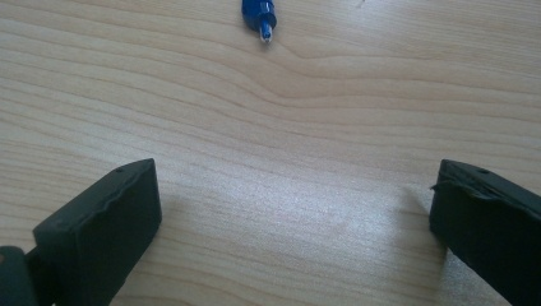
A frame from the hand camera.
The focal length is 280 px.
The surface at (47, 180) is how far from the camera?
=> 104 millimetres.
Is the surface at (406, 290) less than 150 millimetres out from the lens? Answer yes or no.
=> Yes.
What is the distance between the camera and the surface at (474, 89)?
=> 123 millimetres.
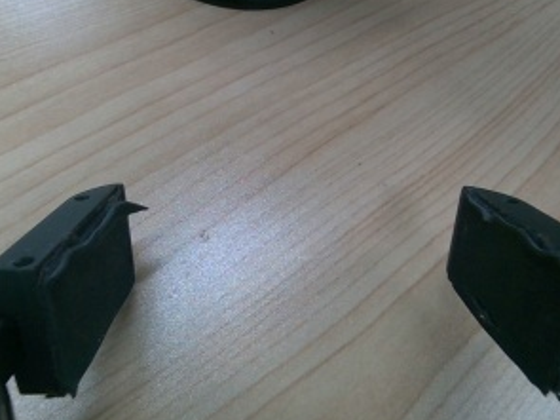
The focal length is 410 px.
The surface at (477, 211) is how far from the camera?
=> 89 millimetres.
Is the surface at (319, 223) less than 90 millimetres out from the lens? Answer yes or no.
=> No.
What is the distance between the camera and the surface at (247, 86)?
=> 139 millimetres.
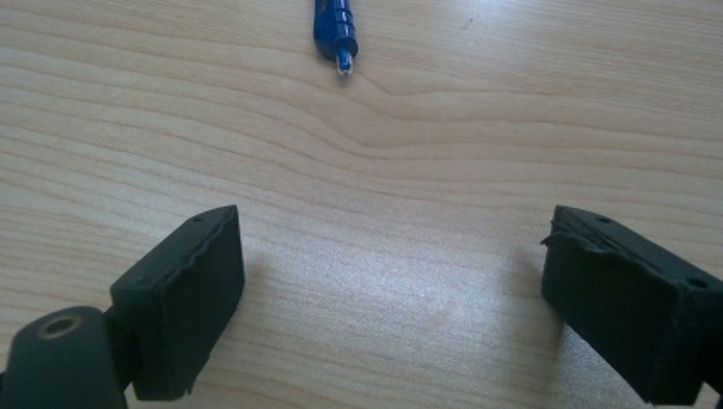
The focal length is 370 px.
The surface at (120, 104) is how far from the camera?
=> 134 millimetres.
Is the surface at (560, 293) less than 200 millimetres out from the lens? Answer yes or no.
=> Yes.
What is the distance between the camera and the surface at (234, 109)?
=> 132 millimetres.
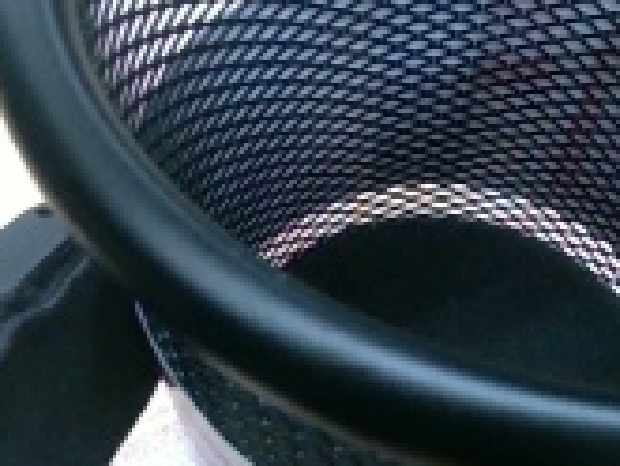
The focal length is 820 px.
The surface at (332, 208) is how far from the camera?
=> 149 millimetres.
Is the surface at (373, 249) less than 260 millimetres out from the lens? Answer yes or no.
=> Yes.
What is the distance between the camera and the surface at (606, 362)?
=> 137 millimetres.
